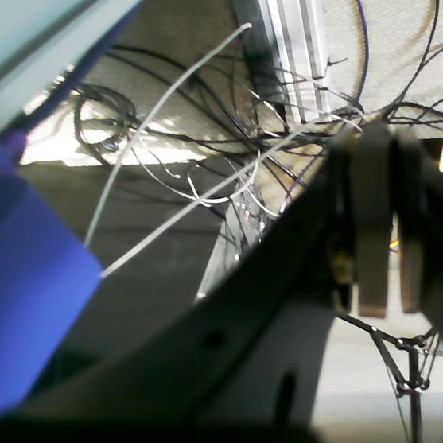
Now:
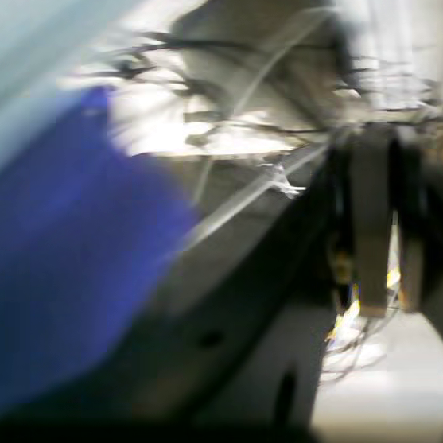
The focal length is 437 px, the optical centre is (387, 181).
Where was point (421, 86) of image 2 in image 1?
[336, 99]
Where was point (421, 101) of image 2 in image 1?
[336, 114]
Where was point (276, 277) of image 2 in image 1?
on the gripper
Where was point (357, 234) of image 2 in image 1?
on the gripper
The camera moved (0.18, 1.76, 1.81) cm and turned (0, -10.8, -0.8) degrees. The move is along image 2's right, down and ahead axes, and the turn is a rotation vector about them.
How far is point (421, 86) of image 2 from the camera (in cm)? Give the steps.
In image 1: (336, 99)
Lens distortion: small
Corrected for the turn = (336, 99) rotated by (0, 10.8, 0.8) degrees = (420, 99)
Disparity in y = 99 - 86 = 13 px
Pixels from centre = 99 - 181 = -82 px
Depth = (focal length × move down - pixels from centre × move ahead) / disparity = (437 × 1.76 - (-82) × 1.81) / 13 = (769.12 - (-148.42)) / 13 = 917.54 / 13 = 70.6 cm
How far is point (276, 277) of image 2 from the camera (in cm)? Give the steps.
In image 1: it moves with the camera, so can't triangulate
Estimated depth ≈ 7.2 cm
